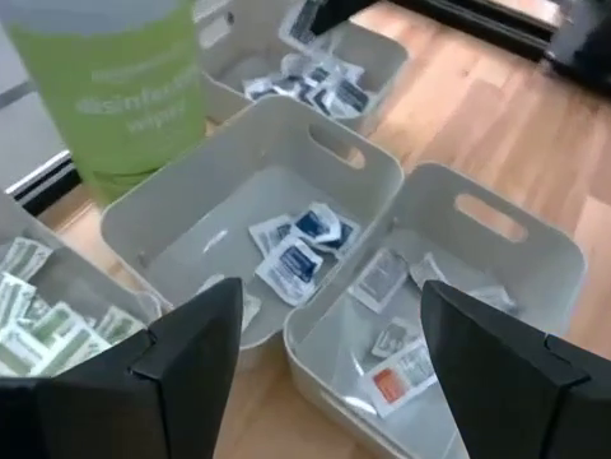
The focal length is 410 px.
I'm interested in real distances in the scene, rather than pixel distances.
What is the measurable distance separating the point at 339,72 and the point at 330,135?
0.418 feet

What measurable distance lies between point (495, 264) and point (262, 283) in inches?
7.64

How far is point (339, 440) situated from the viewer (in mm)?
280

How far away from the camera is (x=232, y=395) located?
28.9 cm

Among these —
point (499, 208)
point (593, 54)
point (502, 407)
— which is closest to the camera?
point (502, 407)

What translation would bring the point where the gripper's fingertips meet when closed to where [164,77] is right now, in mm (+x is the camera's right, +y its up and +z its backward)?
(-94, 112, -139)

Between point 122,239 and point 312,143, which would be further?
point 312,143

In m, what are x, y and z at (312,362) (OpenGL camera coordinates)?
(0.005, -0.098, -0.303)

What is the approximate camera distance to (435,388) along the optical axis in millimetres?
301

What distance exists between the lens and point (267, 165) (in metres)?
0.401

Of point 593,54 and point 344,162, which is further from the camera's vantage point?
point 593,54

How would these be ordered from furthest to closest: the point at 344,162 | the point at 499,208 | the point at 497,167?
the point at 497,167
the point at 344,162
the point at 499,208

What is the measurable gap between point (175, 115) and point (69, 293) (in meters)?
0.161

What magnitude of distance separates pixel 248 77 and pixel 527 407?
0.472m

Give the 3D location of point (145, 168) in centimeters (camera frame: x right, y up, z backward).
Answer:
(-11.3, 4.3, -29.0)

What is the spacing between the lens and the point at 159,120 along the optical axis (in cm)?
26.7

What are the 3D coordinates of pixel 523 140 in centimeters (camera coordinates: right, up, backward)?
(24.8, 10.1, -47.2)

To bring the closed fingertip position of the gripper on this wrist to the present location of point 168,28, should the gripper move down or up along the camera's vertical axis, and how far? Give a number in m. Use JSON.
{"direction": "up", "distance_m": 0.134}

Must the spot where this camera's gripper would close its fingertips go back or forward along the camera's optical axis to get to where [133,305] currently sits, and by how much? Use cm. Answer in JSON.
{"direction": "forward", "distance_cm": 16.1}

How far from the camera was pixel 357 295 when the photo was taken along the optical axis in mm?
337

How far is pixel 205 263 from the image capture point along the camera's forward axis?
1.119ft

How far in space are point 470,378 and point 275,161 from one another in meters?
0.337

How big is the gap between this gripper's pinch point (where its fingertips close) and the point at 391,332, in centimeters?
22.7

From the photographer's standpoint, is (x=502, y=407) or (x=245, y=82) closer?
(x=502, y=407)

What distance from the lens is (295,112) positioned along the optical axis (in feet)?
1.163

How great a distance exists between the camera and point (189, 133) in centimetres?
29.8

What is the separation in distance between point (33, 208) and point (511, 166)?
0.468 metres
